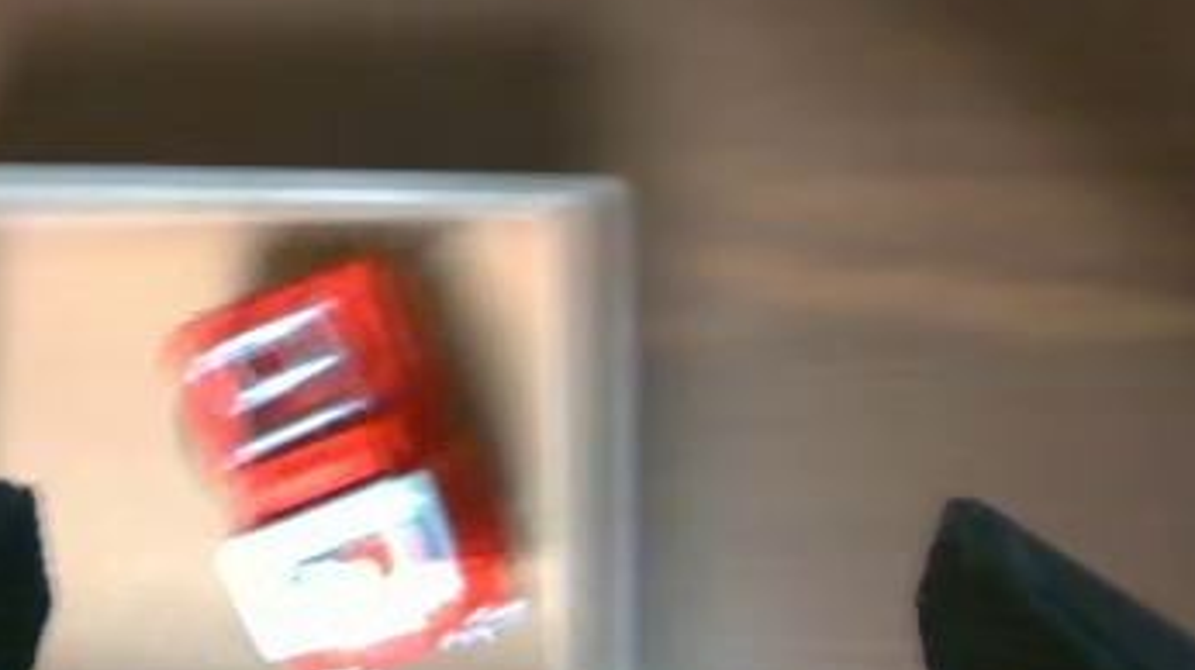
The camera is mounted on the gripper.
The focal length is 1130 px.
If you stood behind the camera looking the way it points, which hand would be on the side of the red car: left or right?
left
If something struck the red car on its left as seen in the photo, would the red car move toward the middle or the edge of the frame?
the middle
